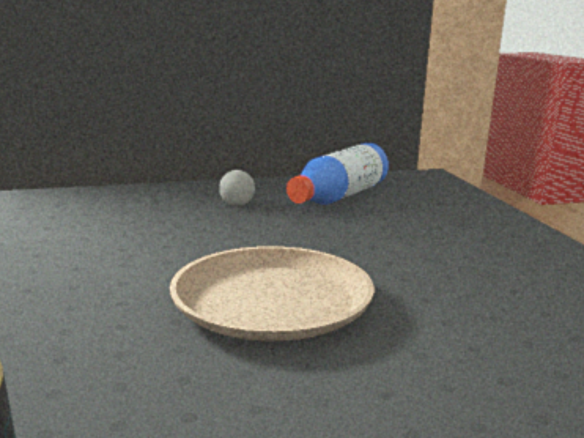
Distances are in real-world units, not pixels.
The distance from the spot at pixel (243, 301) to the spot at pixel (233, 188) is 26.0 cm.
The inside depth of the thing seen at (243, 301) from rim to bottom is 1.5 cm.
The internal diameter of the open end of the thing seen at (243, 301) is 15.5 cm.
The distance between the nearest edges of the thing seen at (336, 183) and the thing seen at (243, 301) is 15.1 cm.
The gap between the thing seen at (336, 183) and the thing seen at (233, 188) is 4.4 cm.
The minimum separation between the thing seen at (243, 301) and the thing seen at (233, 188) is 17.3 cm.
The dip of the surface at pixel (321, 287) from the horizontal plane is 0 deg.
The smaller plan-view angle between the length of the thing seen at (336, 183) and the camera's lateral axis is 53 deg.
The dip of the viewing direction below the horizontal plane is 18 deg.
